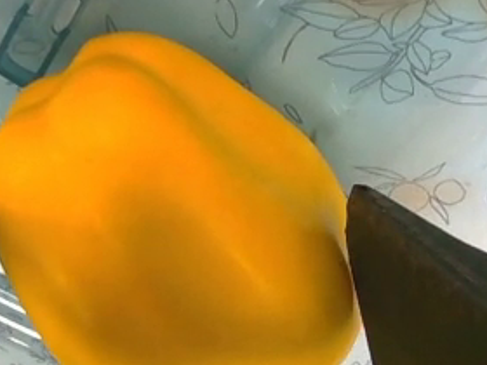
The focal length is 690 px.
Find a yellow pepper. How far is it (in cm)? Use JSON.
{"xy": [166, 216], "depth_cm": 13.0}
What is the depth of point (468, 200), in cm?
19.0
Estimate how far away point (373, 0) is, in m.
0.17
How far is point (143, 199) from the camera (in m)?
0.13
